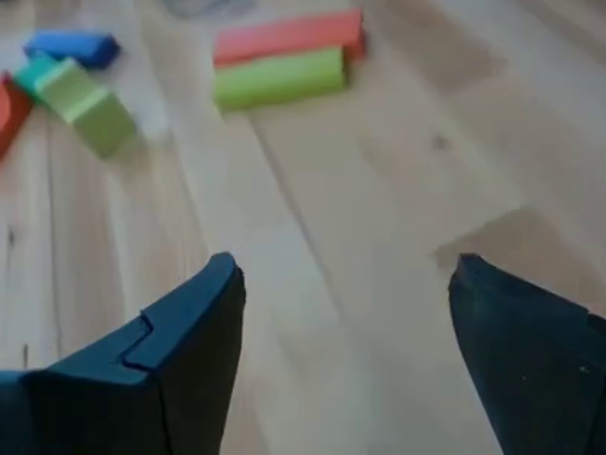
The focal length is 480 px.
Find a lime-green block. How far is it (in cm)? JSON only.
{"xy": [278, 79], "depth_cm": 26.2}
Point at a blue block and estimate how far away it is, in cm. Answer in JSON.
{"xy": [90, 47], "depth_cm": 32.5}
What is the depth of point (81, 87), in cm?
28.9
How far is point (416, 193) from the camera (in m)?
0.211
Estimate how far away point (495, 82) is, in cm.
23.8
